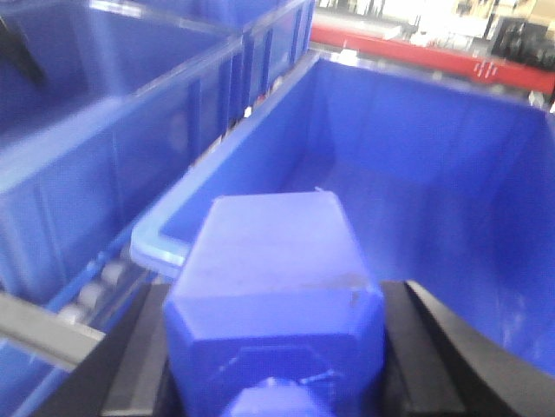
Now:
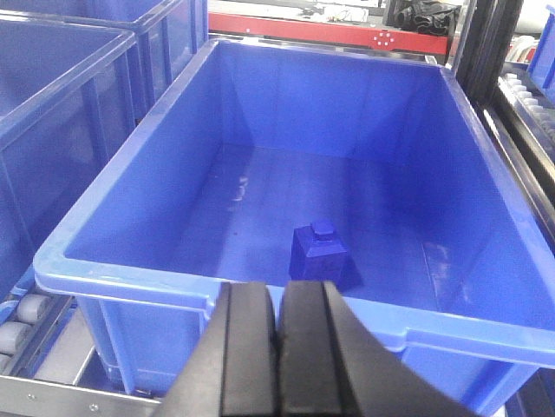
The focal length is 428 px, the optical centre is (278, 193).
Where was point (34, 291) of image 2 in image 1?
[117, 261]
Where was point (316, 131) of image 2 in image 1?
[400, 155]
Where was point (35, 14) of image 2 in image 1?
[155, 10]
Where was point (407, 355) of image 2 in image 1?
hidden
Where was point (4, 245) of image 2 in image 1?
[102, 213]
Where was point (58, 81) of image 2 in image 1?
[171, 74]
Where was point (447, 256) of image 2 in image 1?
[523, 306]
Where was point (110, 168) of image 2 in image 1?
[206, 161]
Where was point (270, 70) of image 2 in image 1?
[364, 89]
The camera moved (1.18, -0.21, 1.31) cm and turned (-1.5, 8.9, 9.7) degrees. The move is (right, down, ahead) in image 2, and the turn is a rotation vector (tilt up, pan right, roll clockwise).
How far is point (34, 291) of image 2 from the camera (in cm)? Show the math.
In image 1: (117, 261)
Lens distortion: small
With the camera's turn undone = (117, 261) rotated by (1.5, -8.9, -9.7) degrees = (51, 288)
Parallax in x = 51 - 34 = 17 px
Pixels from centre = 51 - 278 = -227 px
Depth = (focal length * move right - pixels from centre * move ahead) / parallax = (428 * 1.18 - (-227) * 1.31) / 17 = (505.04 - (-297.37)) / 17 = 802.41 / 17 = 47.2 cm
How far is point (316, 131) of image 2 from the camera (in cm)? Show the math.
In image 1: (400, 155)
Lens distortion: small
With the camera's turn undone = (400, 155) rotated by (1.5, -8.9, -9.7) degrees = (322, 131)
Parallax in x = 322 - 316 = 6 px, too small to triangulate
Depth by eye ~ 68.4 cm
